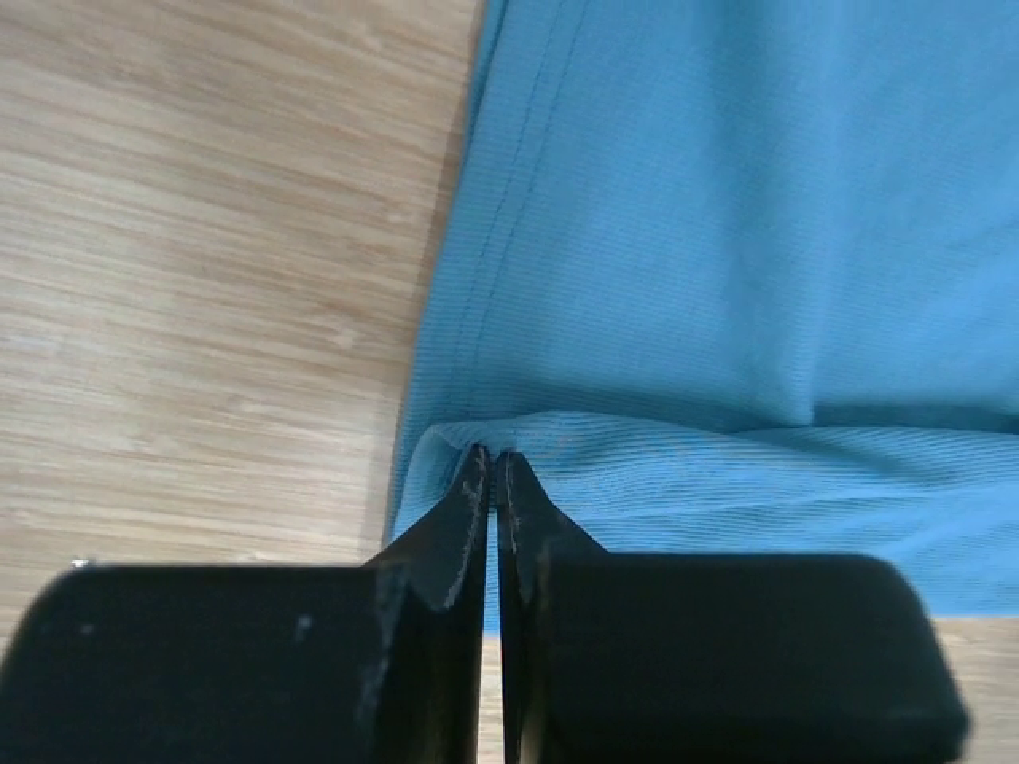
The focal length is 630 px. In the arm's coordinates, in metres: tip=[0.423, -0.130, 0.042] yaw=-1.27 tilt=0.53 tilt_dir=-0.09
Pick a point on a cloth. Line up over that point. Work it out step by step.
Cloth: pixel (726, 282)
Going straight down, the gripper lands at: (484, 433)
Error right in the image ≈ 0.069 m
Error up in the image ≈ 0.035 m
Image right, in the arm's axes = (cos(yaw), sin(yaw)) = (cos(-1.27), sin(-1.27)) = (0.296, -0.955)
Image up, in the arm's axes = (-sin(yaw), cos(yaw)) = (0.955, 0.296)
Move = error right * image right + error up * image up = 0.069 * (0.296, -0.955) + 0.035 * (0.955, 0.296) = (0.054, -0.056) m
Goal = tip + move = (0.423, -0.130) + (0.054, -0.056) = (0.477, -0.186) m
Distance to move = sqrt(0.054^2 + (-0.056)^2) = 0.078 m
Lined up before the move (within 0.02 m)? 0.078 >= 0.02, so no
